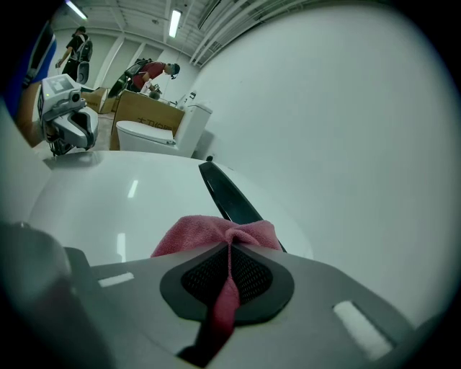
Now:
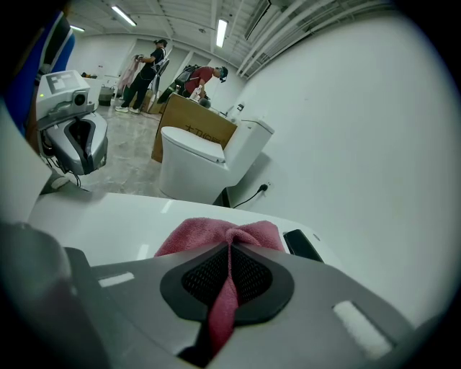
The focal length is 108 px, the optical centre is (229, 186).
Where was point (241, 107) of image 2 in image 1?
[193, 95]
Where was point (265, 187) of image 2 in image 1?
[210, 157]
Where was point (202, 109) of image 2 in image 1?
[153, 102]
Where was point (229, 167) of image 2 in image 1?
[178, 147]
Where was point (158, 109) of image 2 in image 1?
[110, 107]
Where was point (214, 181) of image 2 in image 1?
hidden
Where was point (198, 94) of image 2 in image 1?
[148, 87]
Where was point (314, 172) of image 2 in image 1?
[243, 136]
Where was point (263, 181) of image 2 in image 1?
[209, 153]
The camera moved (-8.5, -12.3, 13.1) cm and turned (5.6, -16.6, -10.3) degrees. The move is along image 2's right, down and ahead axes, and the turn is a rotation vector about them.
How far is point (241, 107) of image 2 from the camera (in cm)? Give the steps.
Match in image 1: (193, 95)
Lens distortion: too large to triangulate
Depth by eye: about 186.3 cm
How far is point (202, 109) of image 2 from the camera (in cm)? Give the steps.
Match in image 1: (153, 102)
Lens distortion: too large to triangulate
Depth by eye: about 77.5 cm
